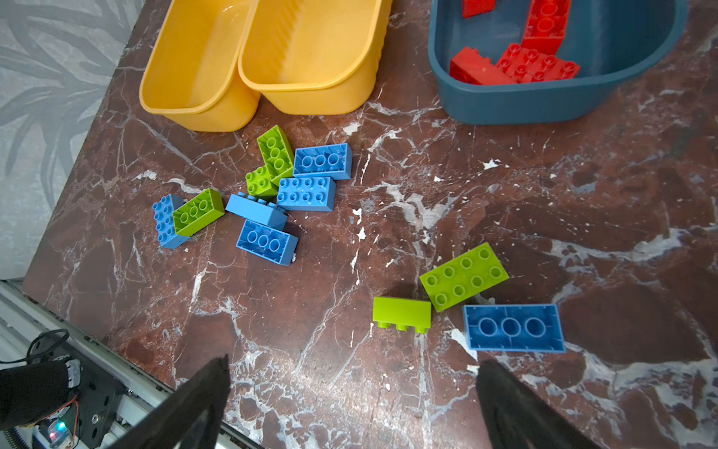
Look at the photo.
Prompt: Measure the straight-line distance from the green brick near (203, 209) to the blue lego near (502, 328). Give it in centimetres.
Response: 34.4 cm

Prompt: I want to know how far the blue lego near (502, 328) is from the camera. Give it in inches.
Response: 7.7 in

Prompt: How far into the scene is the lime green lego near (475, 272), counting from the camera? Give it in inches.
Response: 8.4 in

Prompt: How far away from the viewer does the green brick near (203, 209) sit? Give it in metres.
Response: 0.322 m

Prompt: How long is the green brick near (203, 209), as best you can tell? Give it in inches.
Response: 2.8 in

